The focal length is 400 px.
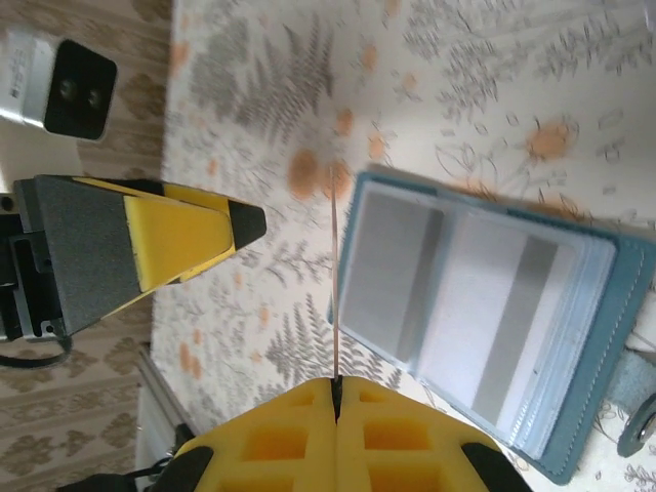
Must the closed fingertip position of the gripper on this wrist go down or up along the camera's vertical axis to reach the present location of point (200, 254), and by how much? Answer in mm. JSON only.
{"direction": "up", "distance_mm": 32}

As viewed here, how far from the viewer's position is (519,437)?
169 mm

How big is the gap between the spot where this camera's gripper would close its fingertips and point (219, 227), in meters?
0.092

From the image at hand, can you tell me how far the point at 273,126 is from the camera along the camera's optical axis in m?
0.345

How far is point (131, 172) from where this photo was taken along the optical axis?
0.619 m

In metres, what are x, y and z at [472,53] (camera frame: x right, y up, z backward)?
(0.070, 0.096, -0.198)

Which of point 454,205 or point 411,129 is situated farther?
point 411,129

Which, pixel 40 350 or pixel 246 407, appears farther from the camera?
pixel 40 350

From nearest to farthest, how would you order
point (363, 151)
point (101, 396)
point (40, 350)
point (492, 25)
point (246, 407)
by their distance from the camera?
point (492, 25) < point (363, 151) < point (246, 407) < point (40, 350) < point (101, 396)

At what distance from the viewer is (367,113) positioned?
0.838ft

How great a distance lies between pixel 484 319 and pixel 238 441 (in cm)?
14.4

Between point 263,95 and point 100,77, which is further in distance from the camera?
point 263,95

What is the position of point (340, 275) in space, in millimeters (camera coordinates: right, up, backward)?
(6, -19, -257)

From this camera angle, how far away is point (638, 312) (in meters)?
0.144

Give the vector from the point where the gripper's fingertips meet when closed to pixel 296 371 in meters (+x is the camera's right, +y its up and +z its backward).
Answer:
(-0.028, -0.064, -0.224)

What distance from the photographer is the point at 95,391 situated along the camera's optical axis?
0.654m

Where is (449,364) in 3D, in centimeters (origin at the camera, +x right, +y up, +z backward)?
(5.8, -5.8, -19.6)

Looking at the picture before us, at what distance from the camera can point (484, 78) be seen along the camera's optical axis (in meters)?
0.193

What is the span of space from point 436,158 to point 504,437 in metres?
0.139

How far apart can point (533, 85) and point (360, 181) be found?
10.5 centimetres

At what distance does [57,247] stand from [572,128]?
8.08 inches

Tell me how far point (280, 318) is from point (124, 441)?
0.567m

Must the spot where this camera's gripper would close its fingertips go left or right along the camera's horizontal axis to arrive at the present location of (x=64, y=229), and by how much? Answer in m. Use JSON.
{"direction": "left", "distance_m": 0.097}

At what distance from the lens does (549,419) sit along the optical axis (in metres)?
0.159

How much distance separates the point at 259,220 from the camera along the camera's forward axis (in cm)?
22.1

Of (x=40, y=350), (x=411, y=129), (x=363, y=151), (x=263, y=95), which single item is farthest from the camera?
(x=40, y=350)

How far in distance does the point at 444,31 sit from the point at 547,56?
62 mm
